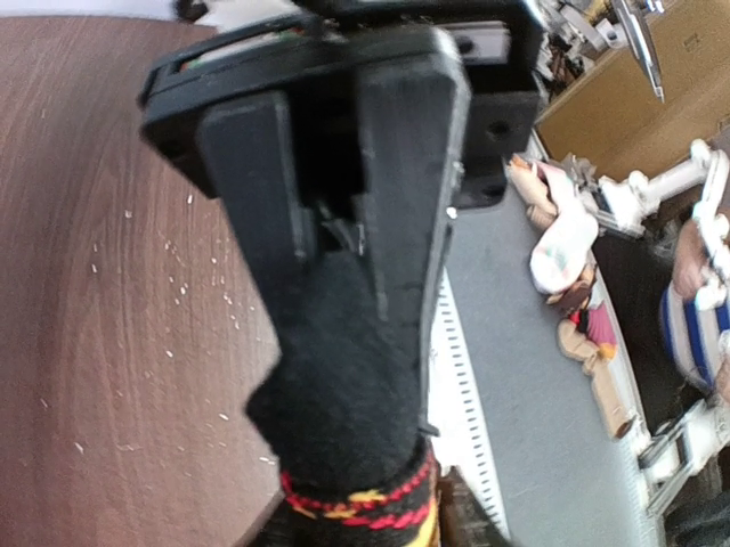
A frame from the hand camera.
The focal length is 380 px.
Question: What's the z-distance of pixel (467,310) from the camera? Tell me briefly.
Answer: 48.3 cm, roughly.

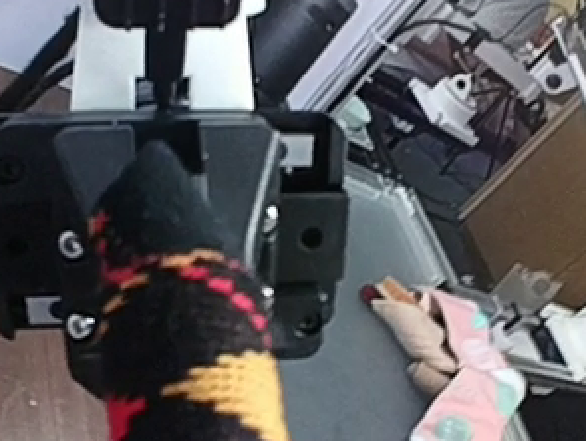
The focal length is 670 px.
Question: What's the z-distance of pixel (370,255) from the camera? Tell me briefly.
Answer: 90.0 cm, roughly.

